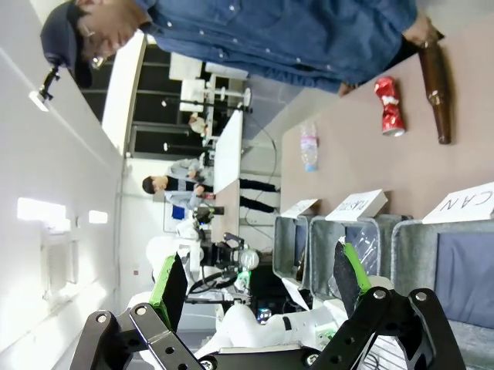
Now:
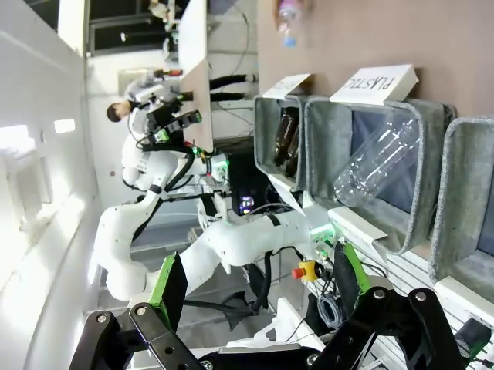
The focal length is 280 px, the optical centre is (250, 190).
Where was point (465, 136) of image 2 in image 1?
[410, 235]
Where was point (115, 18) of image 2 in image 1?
[156, 124]
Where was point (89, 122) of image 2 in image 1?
[121, 219]
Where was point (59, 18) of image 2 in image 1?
[104, 113]
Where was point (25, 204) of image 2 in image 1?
[51, 277]
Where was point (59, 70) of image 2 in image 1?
[100, 163]
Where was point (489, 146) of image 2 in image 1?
[433, 240]
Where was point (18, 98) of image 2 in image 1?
[62, 179]
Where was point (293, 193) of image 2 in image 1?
[300, 291]
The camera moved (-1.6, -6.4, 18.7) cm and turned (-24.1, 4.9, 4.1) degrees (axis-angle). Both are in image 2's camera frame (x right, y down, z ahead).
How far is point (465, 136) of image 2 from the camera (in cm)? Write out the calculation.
Same point in image 1: (410, 235)
Lens distortion: too large to triangulate
Depth by eye ≈ 26.6 cm
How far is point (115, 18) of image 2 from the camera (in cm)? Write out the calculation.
Same point in image 1: (156, 124)
Lens distortion: too large to triangulate
Depth by eye ≈ 385.4 cm
